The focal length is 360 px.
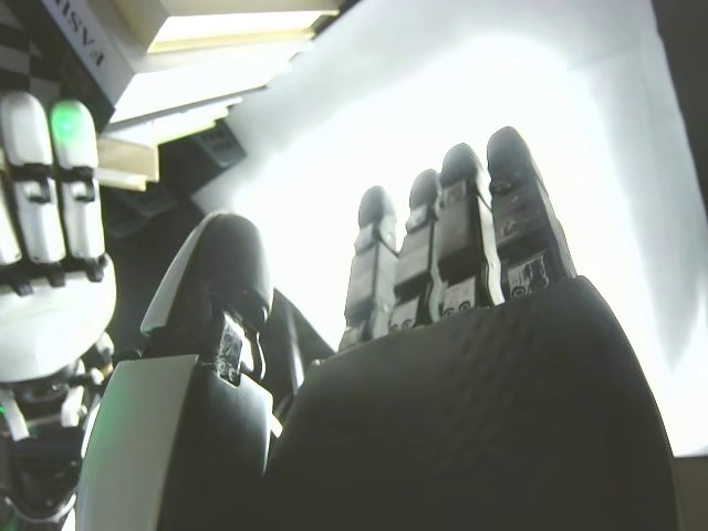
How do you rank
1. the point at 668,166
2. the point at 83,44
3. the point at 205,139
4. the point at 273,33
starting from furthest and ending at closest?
the point at 205,139, the point at 668,166, the point at 273,33, the point at 83,44

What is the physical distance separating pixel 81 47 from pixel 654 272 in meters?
0.635

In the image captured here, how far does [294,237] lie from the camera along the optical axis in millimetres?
752

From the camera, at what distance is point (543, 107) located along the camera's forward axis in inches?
17.06

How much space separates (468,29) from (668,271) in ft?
1.328

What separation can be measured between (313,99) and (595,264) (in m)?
0.481

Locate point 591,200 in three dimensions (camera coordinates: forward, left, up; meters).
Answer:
(0.471, -0.276, 0.105)

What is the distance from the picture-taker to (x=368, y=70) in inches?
19.43

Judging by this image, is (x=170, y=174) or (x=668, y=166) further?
(x=170, y=174)

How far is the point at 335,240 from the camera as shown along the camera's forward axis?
708 mm

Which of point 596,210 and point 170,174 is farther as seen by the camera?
point 170,174

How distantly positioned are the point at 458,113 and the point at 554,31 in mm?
133

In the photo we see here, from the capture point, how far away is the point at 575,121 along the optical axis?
0.427 metres

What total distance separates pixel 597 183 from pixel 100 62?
1.652ft

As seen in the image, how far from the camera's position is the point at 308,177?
2.113 ft

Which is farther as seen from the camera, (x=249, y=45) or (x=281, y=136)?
(x=281, y=136)

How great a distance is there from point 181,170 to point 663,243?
760mm

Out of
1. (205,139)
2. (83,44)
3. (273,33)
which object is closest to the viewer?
(83,44)

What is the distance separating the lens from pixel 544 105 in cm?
43.2

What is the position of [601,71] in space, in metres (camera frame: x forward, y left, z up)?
(0.390, -0.241, 0.229)

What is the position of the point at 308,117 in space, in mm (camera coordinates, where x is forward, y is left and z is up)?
(573, 111, 259)

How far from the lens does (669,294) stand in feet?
1.650

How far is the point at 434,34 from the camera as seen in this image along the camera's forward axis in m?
0.438
